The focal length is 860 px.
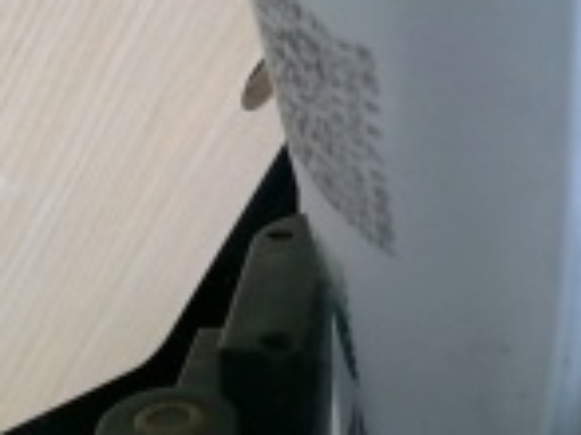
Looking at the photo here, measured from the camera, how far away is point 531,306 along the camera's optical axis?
67 millimetres

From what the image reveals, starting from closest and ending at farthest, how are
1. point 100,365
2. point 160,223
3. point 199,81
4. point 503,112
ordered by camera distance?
point 503,112
point 199,81
point 160,223
point 100,365

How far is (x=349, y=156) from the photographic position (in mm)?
71

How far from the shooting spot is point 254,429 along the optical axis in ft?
0.259

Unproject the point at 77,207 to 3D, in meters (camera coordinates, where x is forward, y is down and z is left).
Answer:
(0.417, -0.005, 0.100)

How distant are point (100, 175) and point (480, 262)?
36.5cm

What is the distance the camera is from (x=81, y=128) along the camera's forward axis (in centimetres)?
37.8

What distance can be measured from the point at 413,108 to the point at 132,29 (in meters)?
0.317

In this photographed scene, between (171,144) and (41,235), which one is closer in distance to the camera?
(41,235)

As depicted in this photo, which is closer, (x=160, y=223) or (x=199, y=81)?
(x=199, y=81)

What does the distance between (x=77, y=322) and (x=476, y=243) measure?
1.498 ft

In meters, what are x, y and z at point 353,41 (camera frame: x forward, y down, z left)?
(0.063, -0.013, -0.005)

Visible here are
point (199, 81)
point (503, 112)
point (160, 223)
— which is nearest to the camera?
point (503, 112)

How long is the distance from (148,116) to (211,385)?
350 millimetres

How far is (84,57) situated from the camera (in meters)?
0.349

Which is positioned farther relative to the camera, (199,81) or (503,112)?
(199,81)

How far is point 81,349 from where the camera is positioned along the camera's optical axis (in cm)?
53.0

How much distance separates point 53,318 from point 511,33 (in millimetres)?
443

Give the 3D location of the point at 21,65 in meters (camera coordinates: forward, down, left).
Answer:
(0.319, -0.055, 0.096)

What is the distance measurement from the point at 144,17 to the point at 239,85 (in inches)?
4.75

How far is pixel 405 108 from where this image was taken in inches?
2.47

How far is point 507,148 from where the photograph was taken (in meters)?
0.060

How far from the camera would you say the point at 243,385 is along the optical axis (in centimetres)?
7.9
